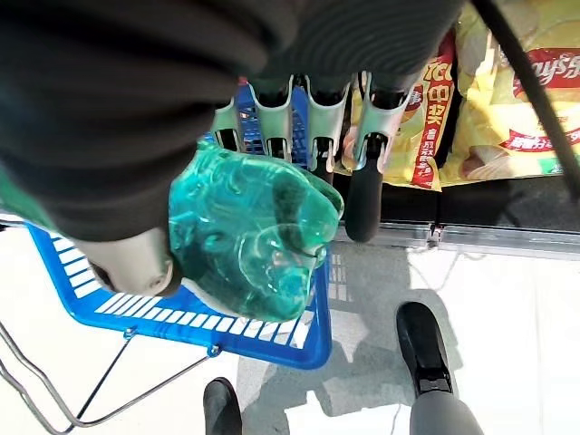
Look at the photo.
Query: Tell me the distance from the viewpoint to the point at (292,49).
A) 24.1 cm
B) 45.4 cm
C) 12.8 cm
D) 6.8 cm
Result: D
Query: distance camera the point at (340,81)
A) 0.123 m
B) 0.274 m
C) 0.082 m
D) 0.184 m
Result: A
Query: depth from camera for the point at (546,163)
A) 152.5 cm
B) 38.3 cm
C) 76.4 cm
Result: B
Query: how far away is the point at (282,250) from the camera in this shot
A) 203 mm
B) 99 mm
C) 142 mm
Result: B
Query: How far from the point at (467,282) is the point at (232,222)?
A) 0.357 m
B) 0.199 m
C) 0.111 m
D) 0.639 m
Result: D
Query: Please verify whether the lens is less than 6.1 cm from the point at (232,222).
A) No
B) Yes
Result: A
